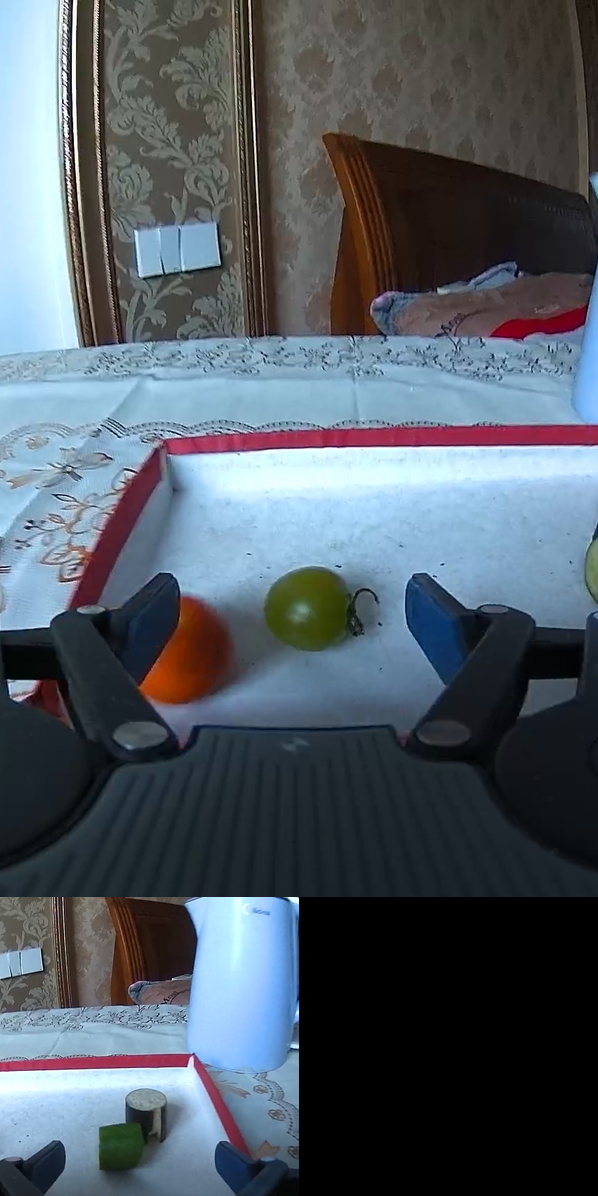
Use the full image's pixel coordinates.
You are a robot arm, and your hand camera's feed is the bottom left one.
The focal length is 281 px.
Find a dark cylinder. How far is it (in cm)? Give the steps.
Position in the image: (147, 1116)
Opposite edges: (146, 1088), (146, 1143)
Size in the image = 1143 − 1088 = 55 px
Real size ≈ 4.5 cm
Depth = focal length × real size ÷ size in the image = 281 × 4.5 ÷ 55 = 23.0 cm
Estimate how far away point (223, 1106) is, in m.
0.219
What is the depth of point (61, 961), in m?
1.013
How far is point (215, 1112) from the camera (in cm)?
23.3
